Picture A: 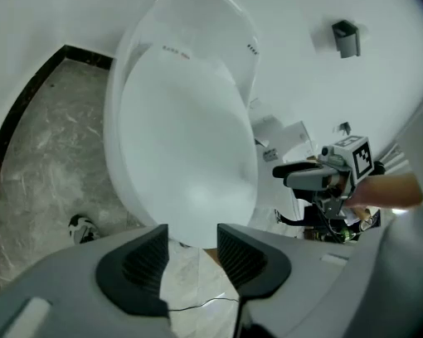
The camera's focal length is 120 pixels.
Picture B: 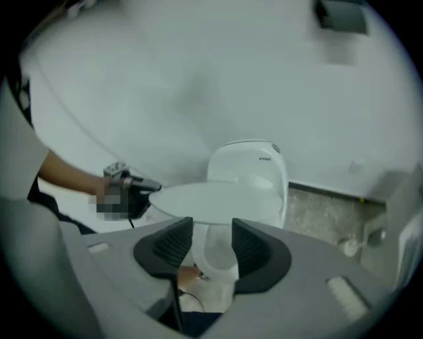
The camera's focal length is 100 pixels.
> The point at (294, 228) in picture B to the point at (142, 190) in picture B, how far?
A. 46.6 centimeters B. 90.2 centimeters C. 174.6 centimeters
B. 90.2 centimeters
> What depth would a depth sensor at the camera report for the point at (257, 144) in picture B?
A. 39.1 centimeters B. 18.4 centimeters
A. 39.1 centimeters
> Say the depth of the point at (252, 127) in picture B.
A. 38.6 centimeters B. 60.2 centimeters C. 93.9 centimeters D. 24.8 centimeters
B. 60.2 centimeters
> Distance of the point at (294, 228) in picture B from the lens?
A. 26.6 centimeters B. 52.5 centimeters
B. 52.5 centimeters
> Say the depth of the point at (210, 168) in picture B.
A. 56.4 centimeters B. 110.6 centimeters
A. 56.4 centimeters
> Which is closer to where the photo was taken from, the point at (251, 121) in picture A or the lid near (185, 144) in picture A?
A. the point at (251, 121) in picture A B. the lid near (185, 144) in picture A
B. the lid near (185, 144) in picture A
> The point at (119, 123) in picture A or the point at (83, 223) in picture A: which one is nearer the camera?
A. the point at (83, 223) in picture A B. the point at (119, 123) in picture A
B. the point at (119, 123) in picture A
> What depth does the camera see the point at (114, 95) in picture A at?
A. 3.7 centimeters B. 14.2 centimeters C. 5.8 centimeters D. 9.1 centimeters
B. 14.2 centimeters
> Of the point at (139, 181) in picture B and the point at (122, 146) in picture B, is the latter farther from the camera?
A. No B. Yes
B. Yes
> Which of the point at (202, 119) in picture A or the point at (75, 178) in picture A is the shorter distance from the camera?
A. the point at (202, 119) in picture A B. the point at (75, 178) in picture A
A. the point at (202, 119) in picture A
